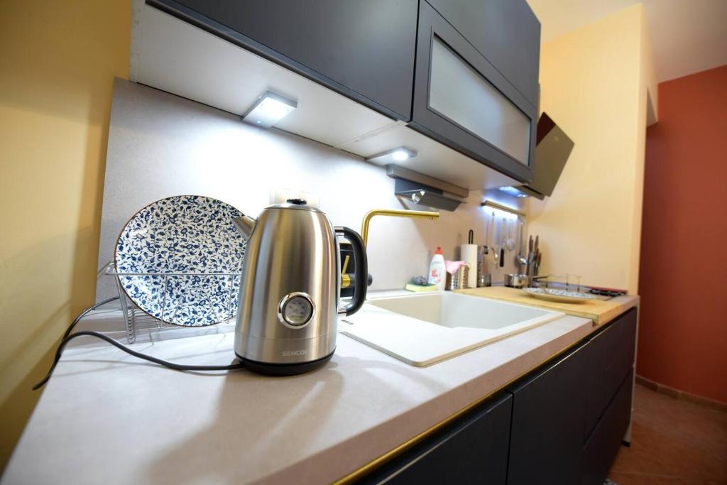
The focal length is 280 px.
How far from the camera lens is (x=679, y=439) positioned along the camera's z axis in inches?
64.2

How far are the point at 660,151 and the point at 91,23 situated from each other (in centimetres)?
354

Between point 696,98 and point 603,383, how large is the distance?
2.69 metres

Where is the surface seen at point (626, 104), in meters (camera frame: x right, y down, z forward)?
(1.62, -0.85, 1.72)

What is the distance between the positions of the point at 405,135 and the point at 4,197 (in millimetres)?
852

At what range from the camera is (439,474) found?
367mm

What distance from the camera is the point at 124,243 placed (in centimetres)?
51

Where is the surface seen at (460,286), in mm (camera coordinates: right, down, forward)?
(448, 204, 1290)

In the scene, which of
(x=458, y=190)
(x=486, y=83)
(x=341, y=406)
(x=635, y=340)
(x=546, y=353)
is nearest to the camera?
(x=341, y=406)

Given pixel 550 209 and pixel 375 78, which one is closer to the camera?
pixel 375 78

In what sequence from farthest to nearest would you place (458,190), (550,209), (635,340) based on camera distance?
(550,209) > (635,340) > (458,190)

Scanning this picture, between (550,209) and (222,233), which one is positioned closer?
(222,233)

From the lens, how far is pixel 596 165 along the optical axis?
182 cm

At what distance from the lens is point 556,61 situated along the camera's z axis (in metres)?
2.02

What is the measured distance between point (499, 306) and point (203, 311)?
0.99 metres

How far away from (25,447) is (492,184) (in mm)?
1474

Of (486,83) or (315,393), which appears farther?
(486,83)

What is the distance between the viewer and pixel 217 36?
1.43 ft

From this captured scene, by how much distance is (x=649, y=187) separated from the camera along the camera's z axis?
93.6 inches

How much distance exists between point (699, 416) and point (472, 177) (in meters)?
2.42

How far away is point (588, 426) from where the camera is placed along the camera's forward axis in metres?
0.88

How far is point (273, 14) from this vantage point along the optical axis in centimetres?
47

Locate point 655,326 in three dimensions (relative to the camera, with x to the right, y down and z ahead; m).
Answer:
(2.38, 0.68, 2.27)
